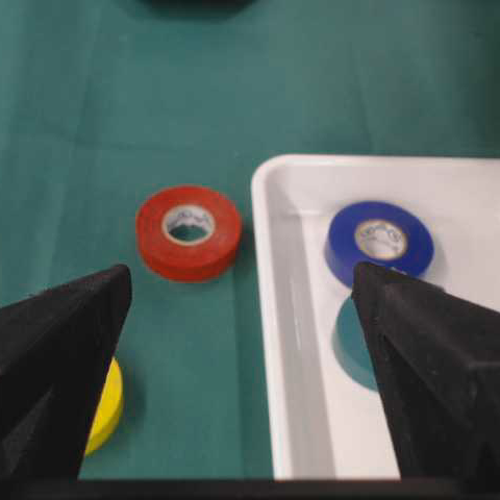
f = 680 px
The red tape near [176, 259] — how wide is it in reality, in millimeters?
70mm

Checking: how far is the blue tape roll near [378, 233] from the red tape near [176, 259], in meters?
0.137m

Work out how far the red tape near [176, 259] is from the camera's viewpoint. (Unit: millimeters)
444mm

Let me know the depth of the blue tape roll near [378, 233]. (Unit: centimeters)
45.9cm

